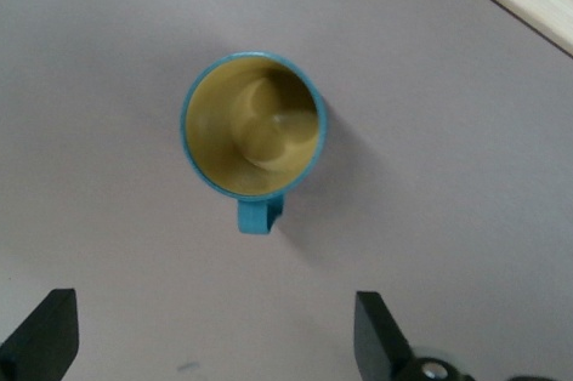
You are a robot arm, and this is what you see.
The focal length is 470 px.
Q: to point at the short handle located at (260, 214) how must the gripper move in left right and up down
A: right by 1.9 centimeters and up by 0.9 centimeters
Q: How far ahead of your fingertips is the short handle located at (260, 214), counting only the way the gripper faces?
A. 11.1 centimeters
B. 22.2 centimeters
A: A
